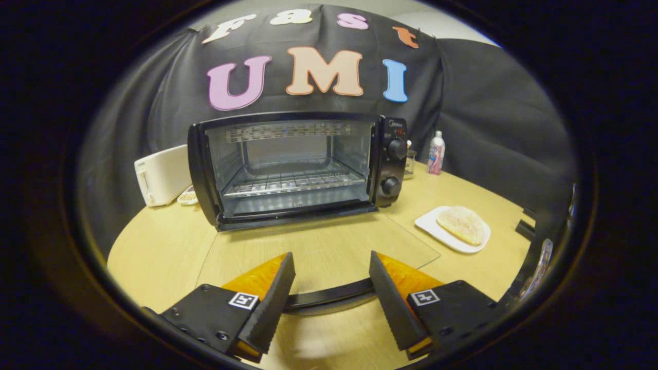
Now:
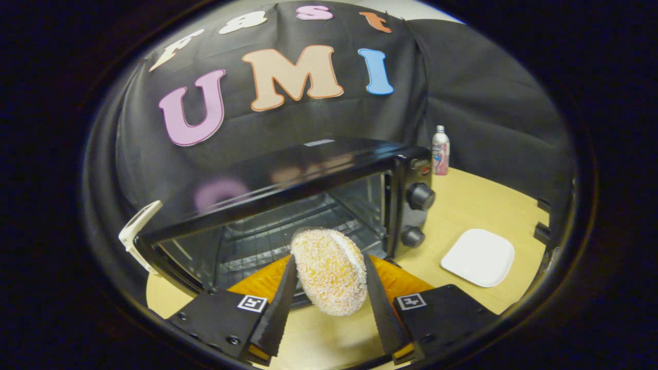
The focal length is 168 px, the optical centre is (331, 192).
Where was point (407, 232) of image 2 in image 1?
[386, 180]
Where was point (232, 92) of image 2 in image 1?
[273, 75]
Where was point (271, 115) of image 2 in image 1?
[300, 100]
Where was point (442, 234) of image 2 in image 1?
[422, 205]
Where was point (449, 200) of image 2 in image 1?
[436, 190]
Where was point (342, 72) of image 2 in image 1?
[365, 76]
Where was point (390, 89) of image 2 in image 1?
[405, 98]
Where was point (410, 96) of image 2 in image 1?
[422, 107]
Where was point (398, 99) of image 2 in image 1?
[410, 108]
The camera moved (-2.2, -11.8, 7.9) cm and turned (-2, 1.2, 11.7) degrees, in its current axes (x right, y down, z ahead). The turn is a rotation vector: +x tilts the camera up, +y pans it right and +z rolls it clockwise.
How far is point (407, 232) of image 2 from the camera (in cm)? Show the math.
Same point in image 1: (386, 180)
Lens distortion: too large to triangulate
Depth by eye ≈ 20.7 cm
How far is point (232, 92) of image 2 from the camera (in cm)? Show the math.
Same point in image 1: (273, 75)
Lens distortion: too large to triangulate
Depth by eye ≈ 40.1 cm
